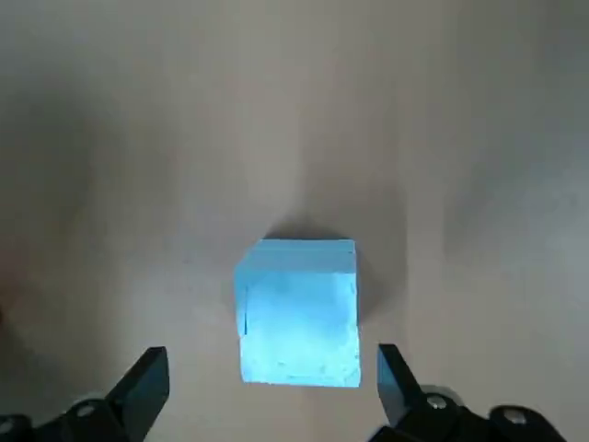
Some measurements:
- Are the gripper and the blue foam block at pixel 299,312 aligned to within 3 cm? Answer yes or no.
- yes
